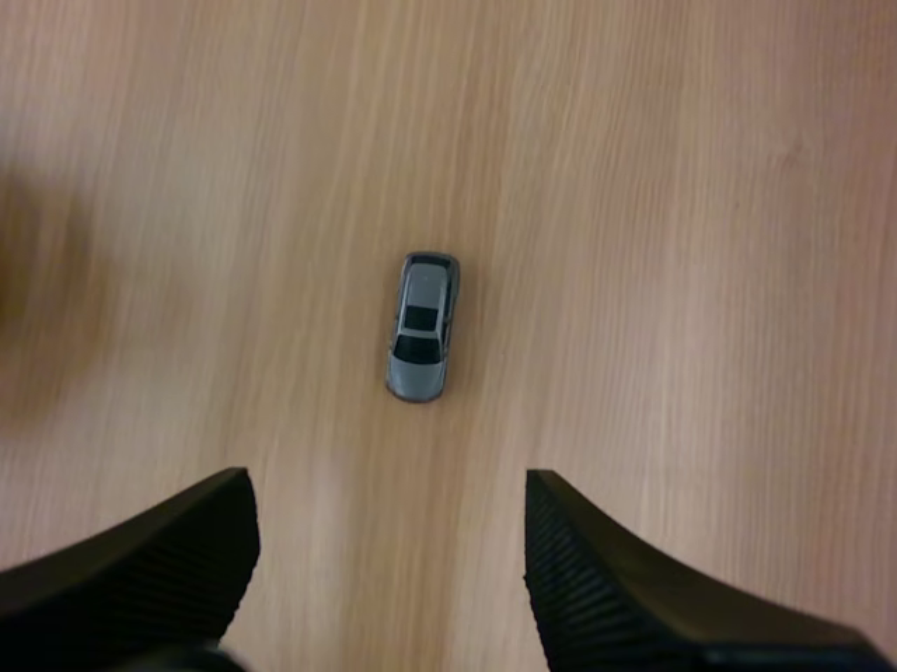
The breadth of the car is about 0.9 inches.
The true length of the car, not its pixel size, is 2.7 inches.
